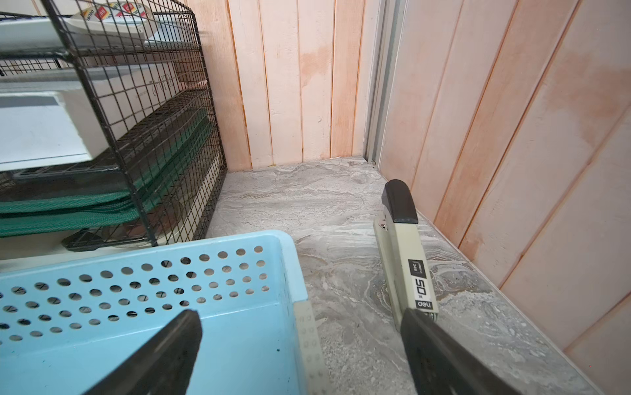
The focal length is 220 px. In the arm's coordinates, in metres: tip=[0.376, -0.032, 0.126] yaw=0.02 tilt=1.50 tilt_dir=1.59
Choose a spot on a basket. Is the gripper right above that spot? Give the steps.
Basket: pixel (82, 311)
Going straight down, the gripper lands at: (308, 365)
Offset right in the image ≈ -0.196 m
Offset up in the image ≈ 0.058 m
Image right, in the arm's axes = (cos(yaw), sin(yaw)) = (cos(0.02), sin(0.02)) = (1.000, 0.020)
Image up, in the arm's axes = (-sin(yaw), cos(yaw)) = (-0.020, 1.000)
Move = offset right · image right + offset up · image up = -0.196 · (1.000, 0.020) + 0.058 · (-0.020, 1.000) = (-0.197, 0.054) m
Target = tip + move = (0.376, -0.032) + (-0.197, 0.054) = (0.179, 0.022) m
Distance to move = √((-0.197)² + 0.054²) = 0.204 m
Lined up (within 0.02 m)? 0.204 ≥ 0.02, so no
